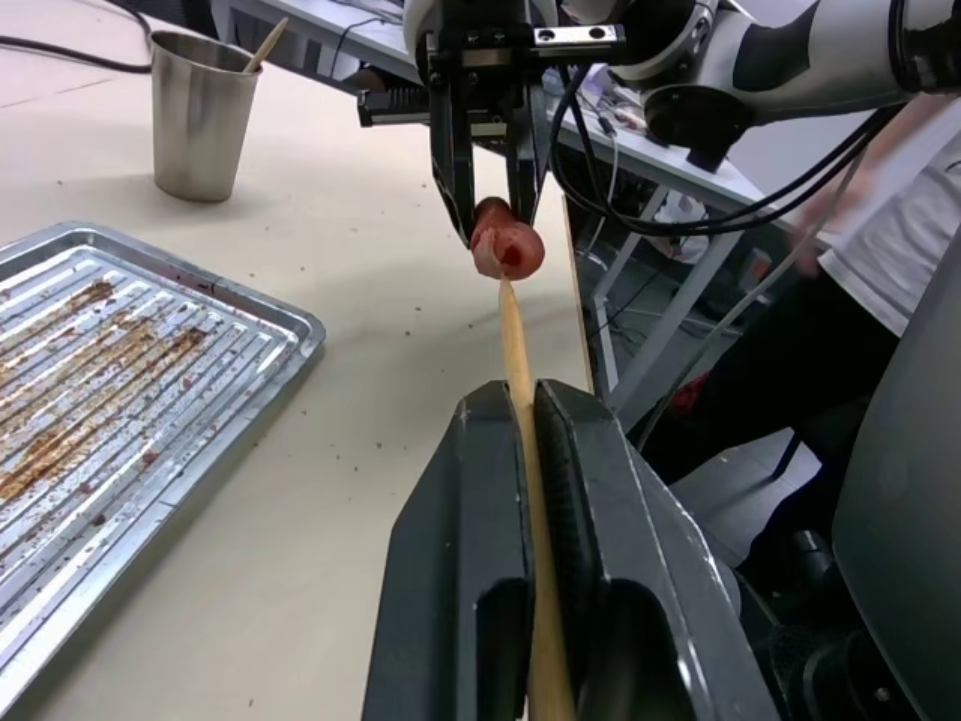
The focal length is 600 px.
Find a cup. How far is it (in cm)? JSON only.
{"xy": [201, 83], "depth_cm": 33.6}
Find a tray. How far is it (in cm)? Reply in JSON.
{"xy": [141, 361], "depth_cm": 24.3}
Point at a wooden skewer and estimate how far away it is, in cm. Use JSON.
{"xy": [548, 682], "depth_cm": 6.5}
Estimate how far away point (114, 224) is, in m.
0.320
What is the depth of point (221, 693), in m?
0.158
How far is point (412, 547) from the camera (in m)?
0.065
